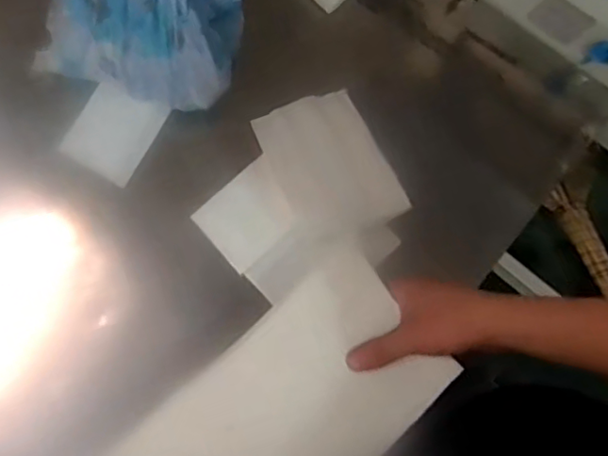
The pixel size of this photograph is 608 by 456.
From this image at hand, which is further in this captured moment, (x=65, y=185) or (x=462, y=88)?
(x=462, y=88)

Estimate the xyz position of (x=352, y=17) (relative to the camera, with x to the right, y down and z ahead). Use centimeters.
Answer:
(5.4, -26.8, 77.5)

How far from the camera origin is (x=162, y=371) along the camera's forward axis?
0.604m

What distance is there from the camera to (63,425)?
573mm

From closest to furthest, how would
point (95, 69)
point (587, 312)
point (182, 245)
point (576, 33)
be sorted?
point (587, 312)
point (95, 69)
point (182, 245)
point (576, 33)

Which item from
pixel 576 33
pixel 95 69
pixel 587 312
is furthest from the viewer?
pixel 576 33

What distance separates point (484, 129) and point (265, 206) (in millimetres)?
306

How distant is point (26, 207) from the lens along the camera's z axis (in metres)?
0.653

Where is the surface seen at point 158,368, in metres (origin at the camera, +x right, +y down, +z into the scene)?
(-0.153, 0.146, 0.605)

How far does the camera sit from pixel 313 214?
64.4 centimetres

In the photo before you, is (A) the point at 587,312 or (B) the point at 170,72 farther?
(B) the point at 170,72

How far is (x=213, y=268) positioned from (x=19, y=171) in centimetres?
26.4

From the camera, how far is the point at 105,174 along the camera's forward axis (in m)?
0.642

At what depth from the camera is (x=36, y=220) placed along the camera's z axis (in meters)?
0.649

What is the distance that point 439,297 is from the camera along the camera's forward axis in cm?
56.3

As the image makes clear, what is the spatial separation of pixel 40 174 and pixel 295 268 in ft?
1.051

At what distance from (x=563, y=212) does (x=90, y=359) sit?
114.0 cm

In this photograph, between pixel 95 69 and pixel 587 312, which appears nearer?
pixel 587 312

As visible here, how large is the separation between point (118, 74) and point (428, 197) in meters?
0.402

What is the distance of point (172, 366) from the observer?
0.607m

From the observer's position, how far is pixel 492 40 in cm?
76.2

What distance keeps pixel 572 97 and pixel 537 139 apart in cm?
5.8

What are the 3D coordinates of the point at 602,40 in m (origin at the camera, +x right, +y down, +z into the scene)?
(0.309, -0.203, 0.711)
